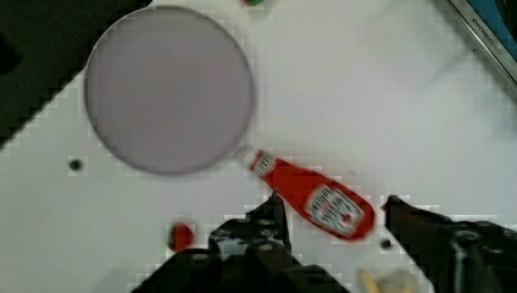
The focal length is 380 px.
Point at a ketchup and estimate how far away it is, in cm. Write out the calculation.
Pixel: (311, 197)
Endpoints: (253, 161), (371, 229)
Size in pixels = √((371 − 253)² + (229 − 161)²) = 136 px
Real size ≈ 18.3 cm
Distance from the camera = focal length × real size / size in pixels = 380 × 18.3 / 136 = 51.1 cm
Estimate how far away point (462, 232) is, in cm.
12.5
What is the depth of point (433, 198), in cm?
55.1
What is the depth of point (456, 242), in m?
0.121
